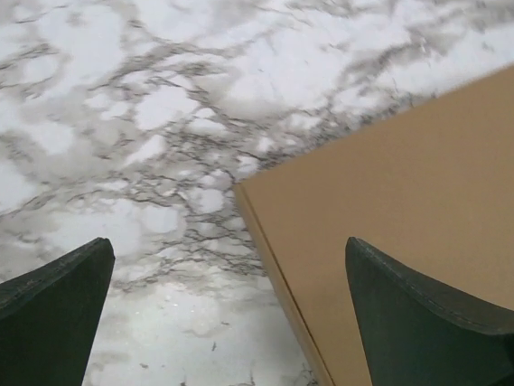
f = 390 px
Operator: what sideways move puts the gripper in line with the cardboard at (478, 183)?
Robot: right: 16.8 centimeters
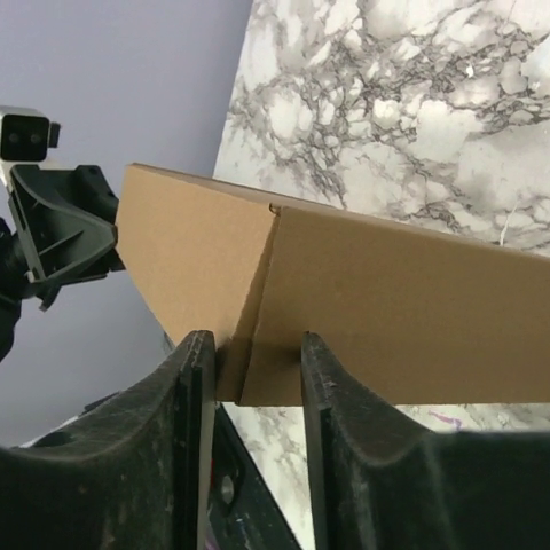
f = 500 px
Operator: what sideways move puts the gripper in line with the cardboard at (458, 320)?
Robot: right: 6.9 centimeters
